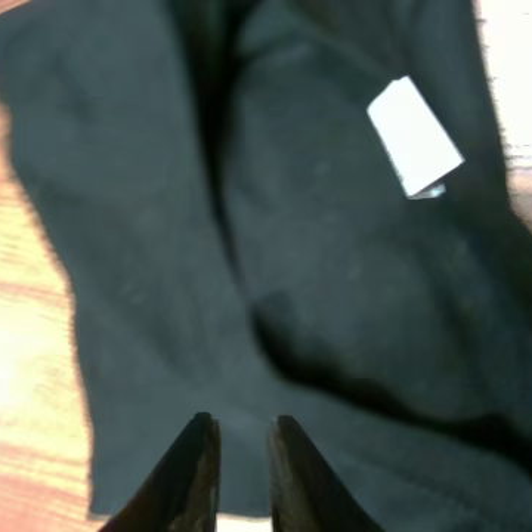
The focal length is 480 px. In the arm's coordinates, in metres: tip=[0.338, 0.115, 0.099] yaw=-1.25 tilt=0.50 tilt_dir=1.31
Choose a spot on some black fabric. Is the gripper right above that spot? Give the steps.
Black fabric: at (349, 308)
Where the gripper would land: (350, 316)
Gap right in the picture: about -0.001 m
Gap up in the picture: about 0.003 m
Picture right, in the arm's axes = (cos(yaw), sin(yaw)) = (cos(-1.25), sin(-1.25)) = (0.315, -0.949)
Picture up, in the arm's axes = (-sin(yaw), cos(yaw)) = (0.949, 0.315)
Move = gap right * picture right + gap up * picture up = -0.001 * (0.315, -0.949) + 0.003 * (0.949, 0.315) = (0.003, 0.002) m
New position = tip + move = (0.338, 0.115) + (0.003, 0.002) = (0.341, 0.117) m
Length of the move = sqrt(0.003^2 + 0.002^2) = 0.004 m
Lined up (within 0.02 m)? 0.004 < 0.02, so yes
